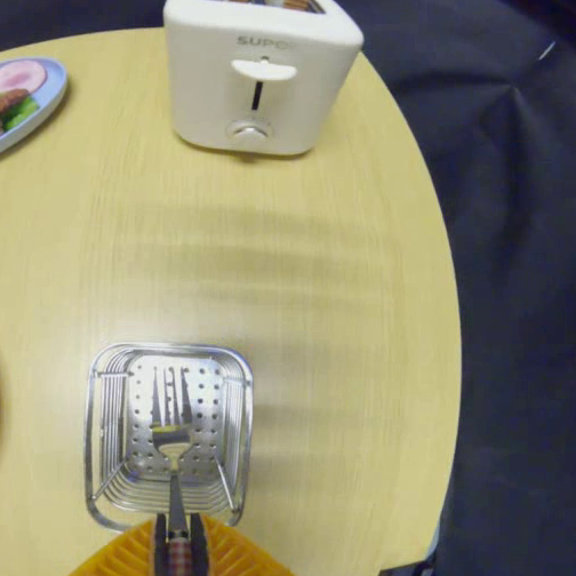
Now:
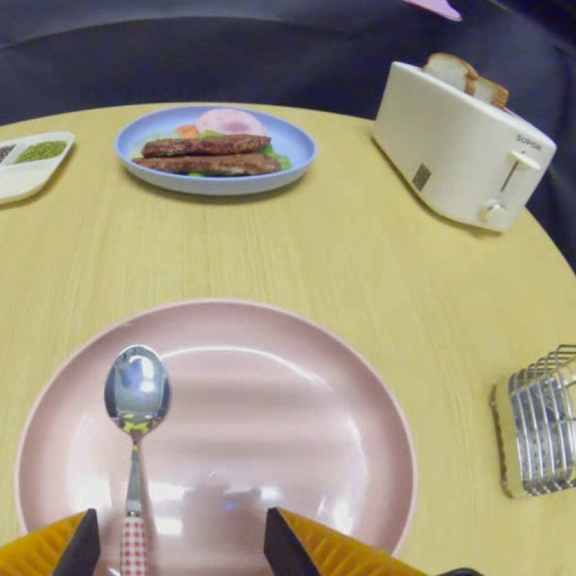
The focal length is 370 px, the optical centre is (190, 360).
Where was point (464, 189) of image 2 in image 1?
[196, 114]
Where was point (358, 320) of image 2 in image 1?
[11, 282]
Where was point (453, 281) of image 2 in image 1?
[147, 228]
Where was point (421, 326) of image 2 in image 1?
[70, 284]
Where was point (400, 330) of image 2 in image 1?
[46, 290]
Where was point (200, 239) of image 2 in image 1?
out of view
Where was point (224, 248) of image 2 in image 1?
out of view
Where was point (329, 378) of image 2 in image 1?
out of view
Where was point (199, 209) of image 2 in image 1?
out of view
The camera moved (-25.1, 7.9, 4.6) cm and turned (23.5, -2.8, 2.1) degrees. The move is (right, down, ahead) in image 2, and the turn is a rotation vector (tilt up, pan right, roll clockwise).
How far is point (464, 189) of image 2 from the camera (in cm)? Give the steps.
Same point in image 1: (196, 114)
Lens distortion: too large to triangulate
Depth ≈ 24.0 cm
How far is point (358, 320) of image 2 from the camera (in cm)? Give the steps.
Same point in image 1: (11, 282)
Lens distortion: too large to triangulate
Depth ≈ 23.8 cm
